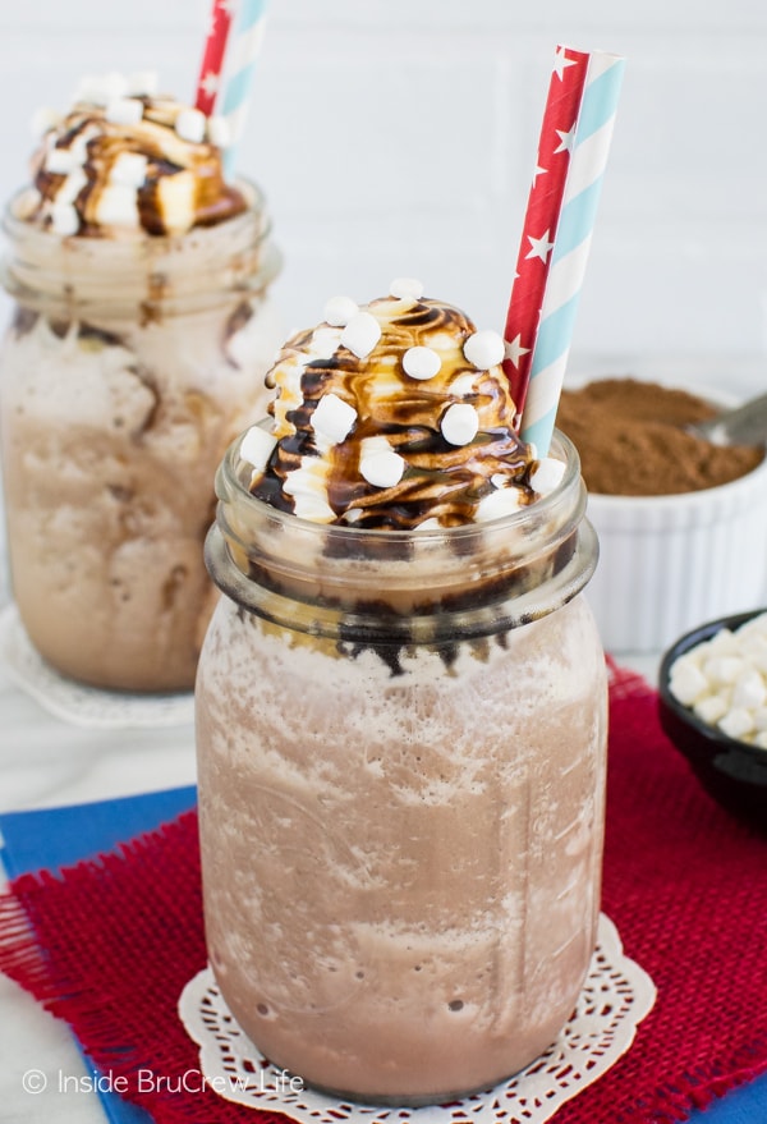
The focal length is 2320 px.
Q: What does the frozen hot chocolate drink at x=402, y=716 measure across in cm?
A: 8.5 cm
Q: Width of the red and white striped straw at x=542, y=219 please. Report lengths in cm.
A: 0.7 cm
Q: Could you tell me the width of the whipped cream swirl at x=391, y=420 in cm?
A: 6.0 cm
